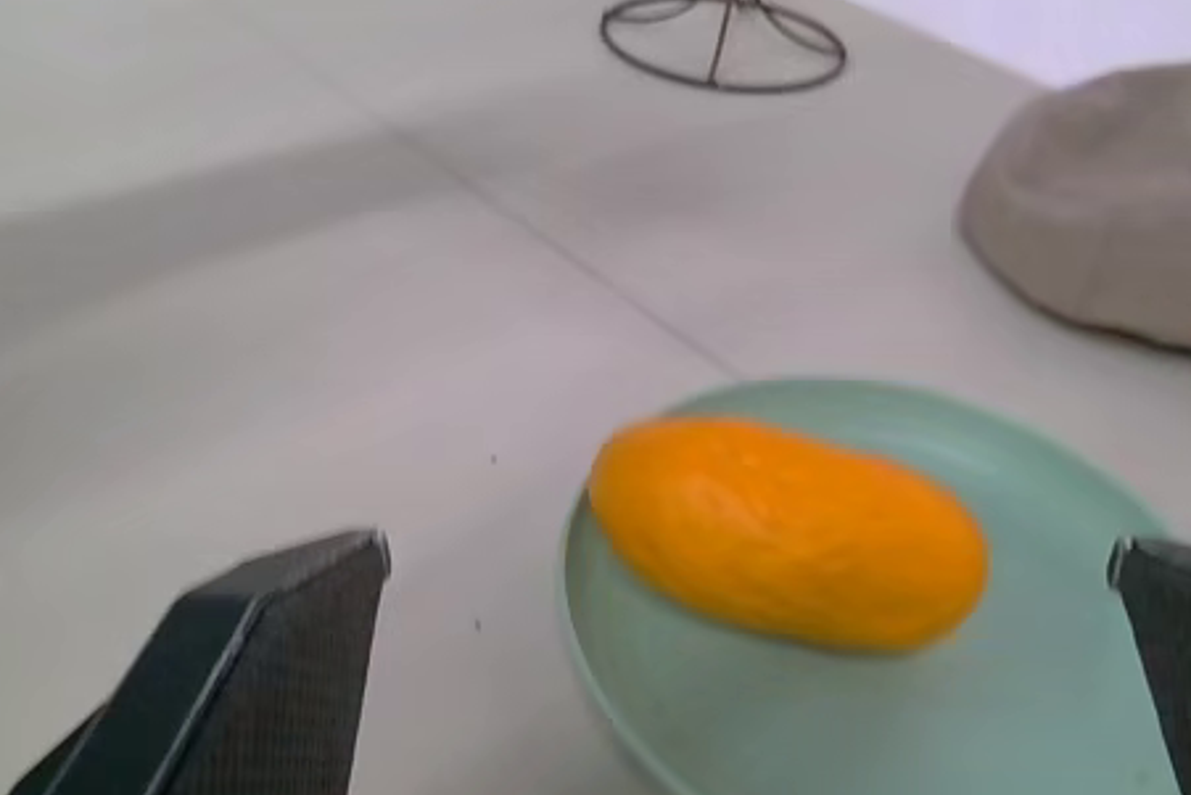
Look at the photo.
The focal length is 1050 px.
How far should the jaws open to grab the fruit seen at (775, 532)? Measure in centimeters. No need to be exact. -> 5cm
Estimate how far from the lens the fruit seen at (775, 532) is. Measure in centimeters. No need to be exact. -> 27cm
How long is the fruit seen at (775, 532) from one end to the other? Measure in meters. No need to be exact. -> 0.11m
